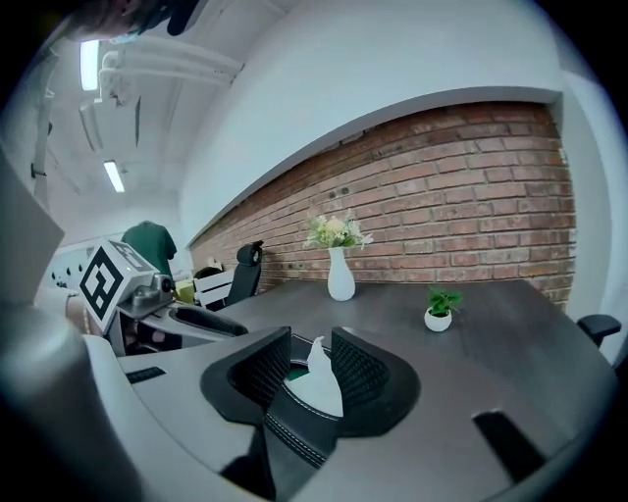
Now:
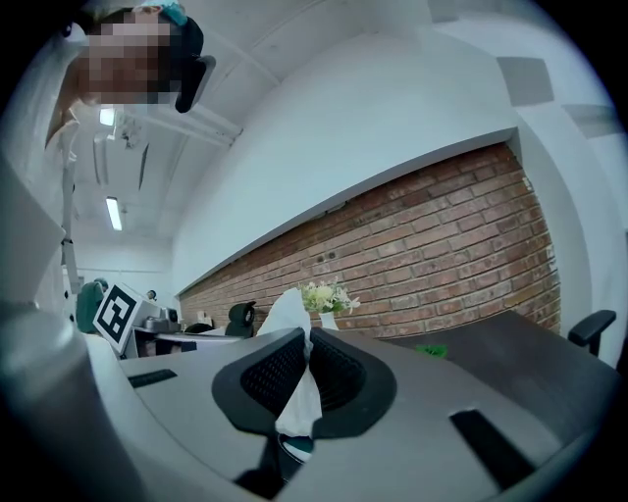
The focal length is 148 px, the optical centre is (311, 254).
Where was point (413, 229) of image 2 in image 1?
[437, 169]
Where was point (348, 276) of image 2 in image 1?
[361, 214]
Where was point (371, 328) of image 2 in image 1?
[380, 271]
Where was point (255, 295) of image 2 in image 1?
[263, 236]
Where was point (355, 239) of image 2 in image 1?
[372, 174]
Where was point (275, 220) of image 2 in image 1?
[283, 151]
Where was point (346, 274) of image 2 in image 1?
[360, 211]
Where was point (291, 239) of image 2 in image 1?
[301, 174]
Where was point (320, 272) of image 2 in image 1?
[331, 208]
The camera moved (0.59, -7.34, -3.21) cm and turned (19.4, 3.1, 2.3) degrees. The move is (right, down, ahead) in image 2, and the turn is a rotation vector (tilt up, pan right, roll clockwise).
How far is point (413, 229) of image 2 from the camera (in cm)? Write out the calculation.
Match in image 1: (437, 169)
Lens distortion: too large to triangulate
Estimated depth ~ 55.2 cm
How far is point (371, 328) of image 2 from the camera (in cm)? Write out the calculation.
Match in image 1: (380, 271)
Lens distortion: too large to triangulate
Estimated depth ~ 62.0 cm
